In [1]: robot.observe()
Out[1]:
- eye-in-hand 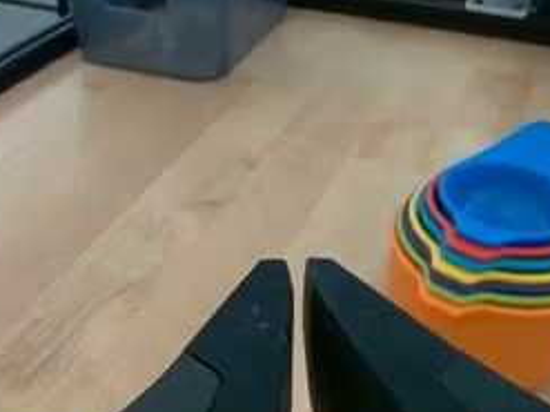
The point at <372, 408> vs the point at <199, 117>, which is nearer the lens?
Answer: the point at <372, 408>
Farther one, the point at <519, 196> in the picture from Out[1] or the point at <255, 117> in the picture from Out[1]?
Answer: The point at <255, 117> in the picture from Out[1] is further away.
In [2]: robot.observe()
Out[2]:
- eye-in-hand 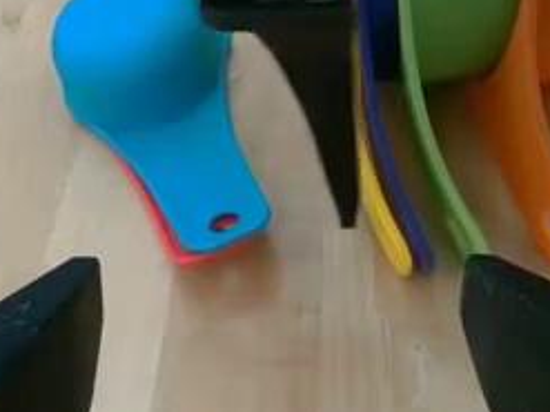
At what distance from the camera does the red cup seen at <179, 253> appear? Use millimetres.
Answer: Maybe 225 mm.
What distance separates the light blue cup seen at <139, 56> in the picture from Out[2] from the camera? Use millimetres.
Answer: Approximately 246 mm.
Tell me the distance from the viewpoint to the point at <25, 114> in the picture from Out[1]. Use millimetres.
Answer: About 484 mm.
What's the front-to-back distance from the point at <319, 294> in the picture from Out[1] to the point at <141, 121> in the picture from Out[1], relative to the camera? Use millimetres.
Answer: 392 mm, approximately.
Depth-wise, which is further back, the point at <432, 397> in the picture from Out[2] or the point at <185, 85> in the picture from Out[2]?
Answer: That's the point at <185, 85> in the picture from Out[2].
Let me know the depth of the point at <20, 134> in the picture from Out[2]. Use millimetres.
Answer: The depth is 278 mm.
